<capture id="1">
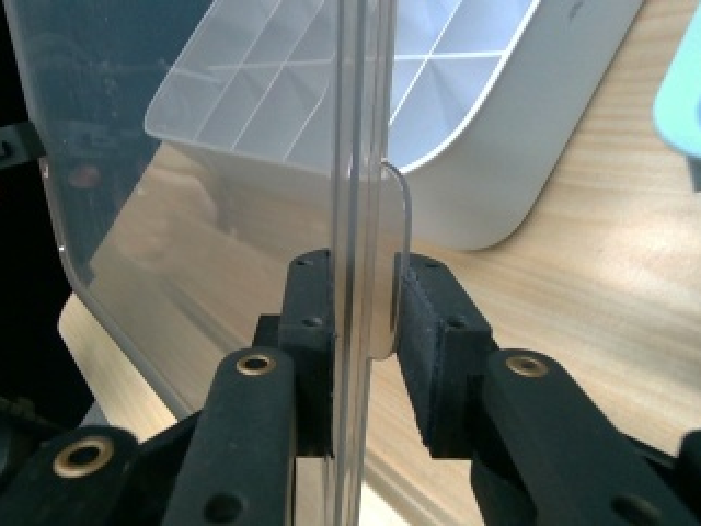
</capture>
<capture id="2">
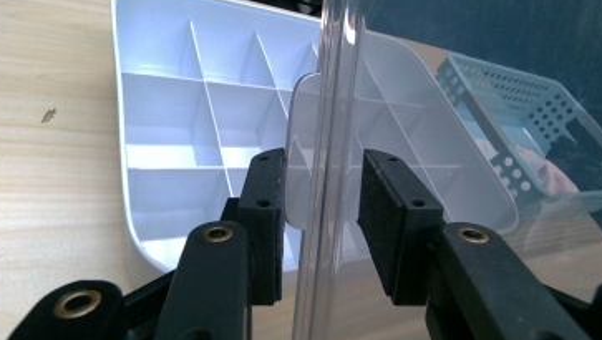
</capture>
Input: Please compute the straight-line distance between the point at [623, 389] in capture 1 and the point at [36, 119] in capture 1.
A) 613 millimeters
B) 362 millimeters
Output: B)
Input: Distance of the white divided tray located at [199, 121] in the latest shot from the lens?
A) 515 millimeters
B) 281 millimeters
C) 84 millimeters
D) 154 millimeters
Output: B)
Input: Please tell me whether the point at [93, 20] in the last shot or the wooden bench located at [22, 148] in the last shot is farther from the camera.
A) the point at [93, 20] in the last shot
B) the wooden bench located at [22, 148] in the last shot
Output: A)
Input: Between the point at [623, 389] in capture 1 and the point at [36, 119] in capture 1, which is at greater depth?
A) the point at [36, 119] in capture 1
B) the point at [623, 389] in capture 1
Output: A)
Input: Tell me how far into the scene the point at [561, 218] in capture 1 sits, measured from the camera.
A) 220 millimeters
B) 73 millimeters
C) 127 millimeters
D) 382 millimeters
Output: A)
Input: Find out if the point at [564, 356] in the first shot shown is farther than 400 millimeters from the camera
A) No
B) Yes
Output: A)
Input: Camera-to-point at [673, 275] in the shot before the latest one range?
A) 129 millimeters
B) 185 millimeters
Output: B)
